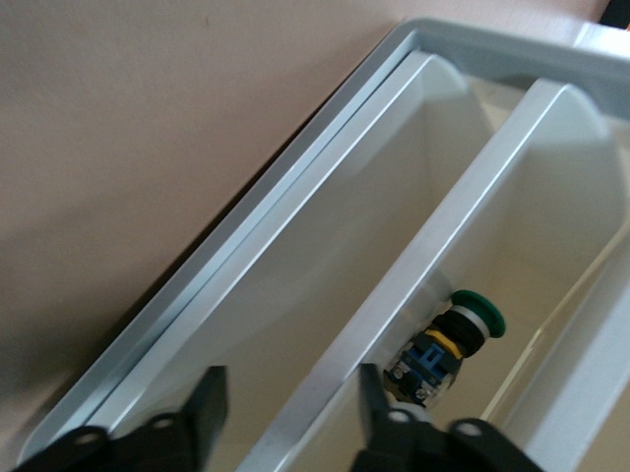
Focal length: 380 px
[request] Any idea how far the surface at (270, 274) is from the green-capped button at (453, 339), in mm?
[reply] Around 122 mm, point to point.
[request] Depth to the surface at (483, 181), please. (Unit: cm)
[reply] 16.2 cm or so.
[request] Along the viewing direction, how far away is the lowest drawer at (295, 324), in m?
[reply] Looks like 0.226 m.
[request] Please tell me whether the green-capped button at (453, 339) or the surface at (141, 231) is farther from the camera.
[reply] The green-capped button at (453, 339), it's more distant.
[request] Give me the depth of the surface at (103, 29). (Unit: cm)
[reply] Roughly 10.8 cm.
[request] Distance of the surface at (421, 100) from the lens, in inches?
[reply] The depth is 7.8 in.
